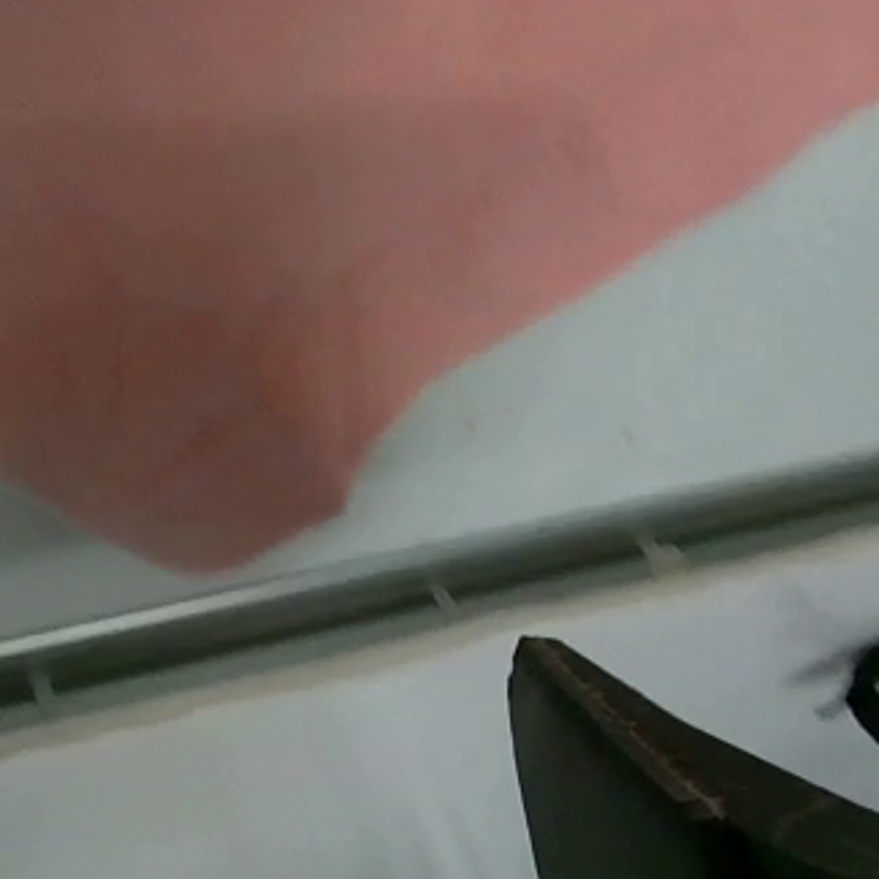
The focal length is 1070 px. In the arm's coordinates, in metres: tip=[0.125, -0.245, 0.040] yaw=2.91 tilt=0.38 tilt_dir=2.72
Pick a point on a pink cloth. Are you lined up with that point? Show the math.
Pink cloth: at (126, 180)
Spot straight below the gripper: (177, 489)
Offset right in the image ~ -0.001 m
Offset up in the image ~ 0.058 m
Image right, in the arm's axes = (cos(yaw), sin(yaw)) = (cos(2.91), sin(2.91)) = (-0.973, 0.230)
Image up, in the arm's axes = (-sin(yaw), cos(yaw)) = (-0.230, -0.973)
Move = offset right * image right + offset up * image up = -0.001 * (-0.973, 0.230) + 0.058 * (-0.230, -0.973) = (-0.012, -0.057) m
Target = tip + move = (0.125, -0.245) + (-0.012, -0.057) = (0.113, -0.302) m
Distance to move = sqrt((-0.012)**2 + (-0.057)**2) = 0.058 m
Lined up (within 0.02 m)? 0.058 >= 0.02, so no
